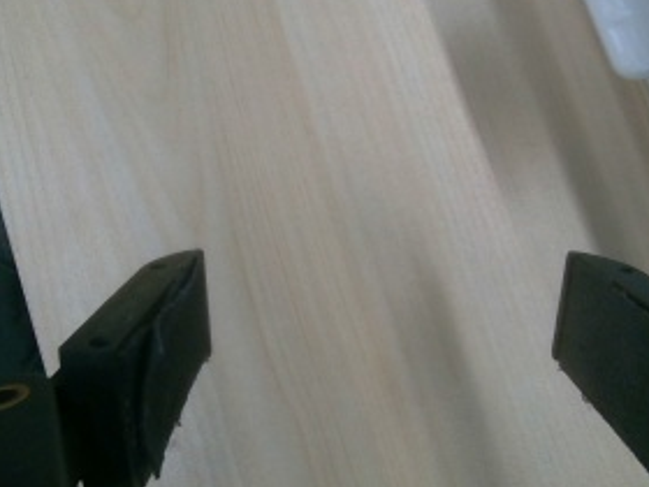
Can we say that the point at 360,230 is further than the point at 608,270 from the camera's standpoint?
Yes

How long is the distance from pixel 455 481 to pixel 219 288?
96 millimetres

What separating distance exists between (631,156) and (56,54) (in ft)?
0.633

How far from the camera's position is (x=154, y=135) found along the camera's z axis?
16.8 cm

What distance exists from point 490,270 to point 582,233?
0.103 feet

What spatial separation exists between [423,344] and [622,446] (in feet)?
0.226

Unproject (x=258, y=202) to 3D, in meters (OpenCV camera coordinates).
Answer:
(-0.021, -0.013, 0.165)

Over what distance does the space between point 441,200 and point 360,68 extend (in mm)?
51

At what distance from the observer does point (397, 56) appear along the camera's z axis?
164 millimetres

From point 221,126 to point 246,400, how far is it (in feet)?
0.293

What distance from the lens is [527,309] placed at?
15.7 cm

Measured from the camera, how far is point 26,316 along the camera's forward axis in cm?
24.7

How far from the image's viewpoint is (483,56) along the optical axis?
16.2 cm

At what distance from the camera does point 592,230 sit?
0.514 ft

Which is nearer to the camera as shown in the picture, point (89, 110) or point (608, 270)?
point (608, 270)

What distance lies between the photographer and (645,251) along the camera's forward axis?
0.155 metres

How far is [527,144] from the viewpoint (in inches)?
6.27

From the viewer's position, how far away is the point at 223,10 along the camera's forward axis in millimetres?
169

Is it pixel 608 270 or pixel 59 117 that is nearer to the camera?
pixel 608 270

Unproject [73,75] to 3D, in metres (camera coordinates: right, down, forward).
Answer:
(-0.085, -0.057, 0.172)

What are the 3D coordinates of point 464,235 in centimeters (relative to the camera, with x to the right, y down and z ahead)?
(4.5, -0.3, 15.9)
